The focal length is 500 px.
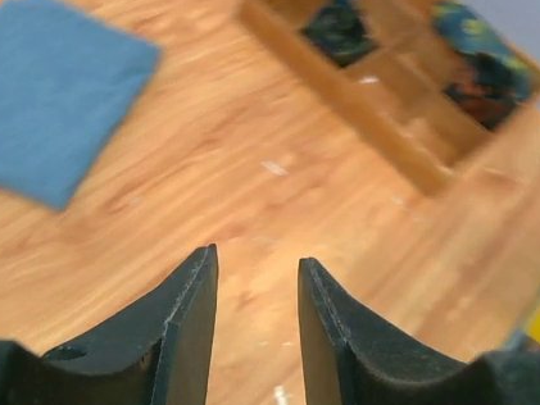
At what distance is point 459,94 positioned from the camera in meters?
0.594

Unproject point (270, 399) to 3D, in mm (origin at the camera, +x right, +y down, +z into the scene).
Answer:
(0, 172, 436)

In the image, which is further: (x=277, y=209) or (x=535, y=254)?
(x=535, y=254)

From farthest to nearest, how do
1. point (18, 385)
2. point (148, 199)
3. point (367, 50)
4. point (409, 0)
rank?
point (409, 0)
point (367, 50)
point (148, 199)
point (18, 385)

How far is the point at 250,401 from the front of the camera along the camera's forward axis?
1.416 feet

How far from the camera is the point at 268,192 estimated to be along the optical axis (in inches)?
21.39

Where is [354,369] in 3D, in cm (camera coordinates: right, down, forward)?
(1.2, 2.3, 6.9)

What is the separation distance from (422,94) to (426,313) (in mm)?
272

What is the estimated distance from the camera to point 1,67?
53.7cm

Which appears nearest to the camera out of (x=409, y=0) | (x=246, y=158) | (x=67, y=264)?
(x=67, y=264)

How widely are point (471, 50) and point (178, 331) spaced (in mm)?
647

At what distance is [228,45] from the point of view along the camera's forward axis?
2.118 feet

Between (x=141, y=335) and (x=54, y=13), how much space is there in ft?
1.980

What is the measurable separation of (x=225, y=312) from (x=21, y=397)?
0.440 metres

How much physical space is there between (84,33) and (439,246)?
0.472 m

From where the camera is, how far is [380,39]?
2.308ft

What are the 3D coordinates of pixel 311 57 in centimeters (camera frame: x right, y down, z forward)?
(4.9, -17.6, 60.7)

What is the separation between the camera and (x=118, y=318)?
9.3cm

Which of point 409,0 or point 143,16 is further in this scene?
point 409,0

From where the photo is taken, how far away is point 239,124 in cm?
58.3

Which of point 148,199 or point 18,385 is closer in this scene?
point 18,385

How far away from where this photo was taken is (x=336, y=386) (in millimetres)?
75

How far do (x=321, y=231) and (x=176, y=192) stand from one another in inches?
6.19
